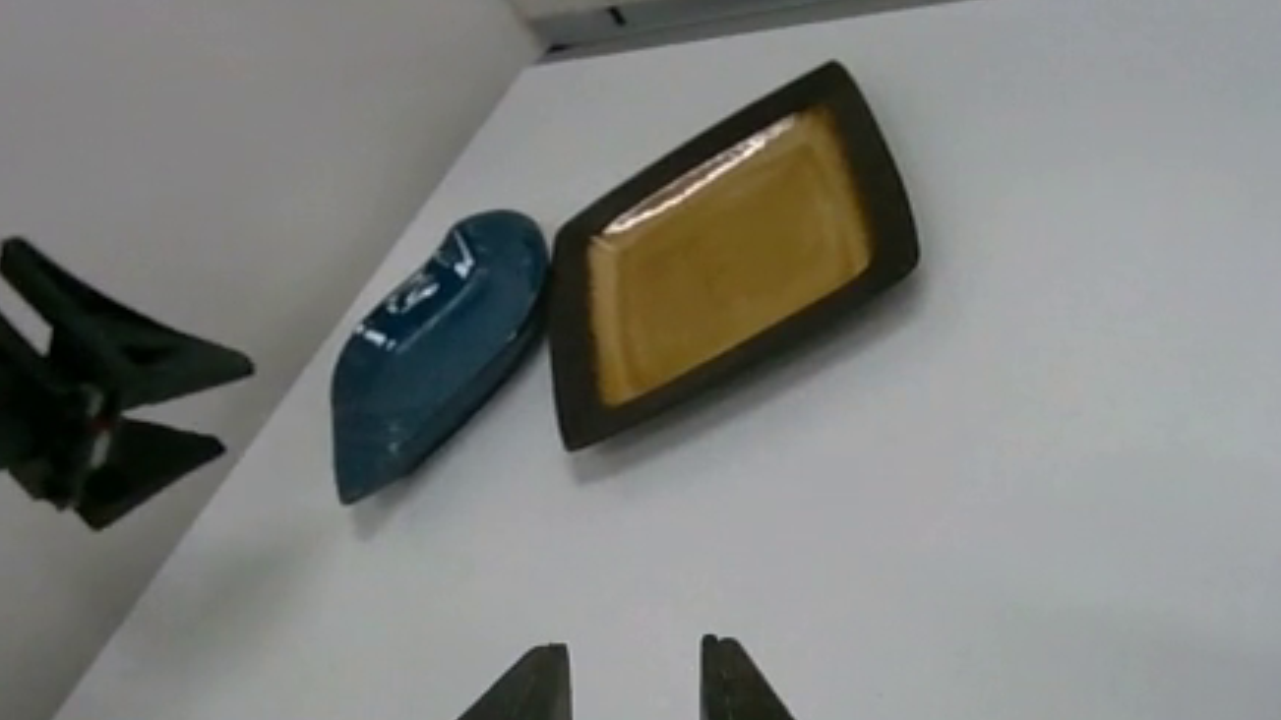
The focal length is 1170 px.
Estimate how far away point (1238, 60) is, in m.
0.495
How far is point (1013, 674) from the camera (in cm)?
39.6
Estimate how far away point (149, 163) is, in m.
0.753
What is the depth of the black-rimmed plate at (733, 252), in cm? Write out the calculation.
Actual span ≈ 19.7 cm
Edge pixels: (552, 346), (894, 159)
Apparent span = √((894 − 552)² + (346 − 159)²) = 390 px
Depth = focal length × actual span ÷ apparent span = 1170 × 19.7 ÷ 390 = 59.1 cm
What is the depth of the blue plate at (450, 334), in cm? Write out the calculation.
Actual span ≈ 17.2 cm
Edge pixels: (334, 453), (541, 239)
Apparent span = √((541 − 334)² + (453 − 239)²) = 298 px
Depth = focal length × actual span ÷ apparent span = 1170 × 17.2 ÷ 298 = 67.5 cm
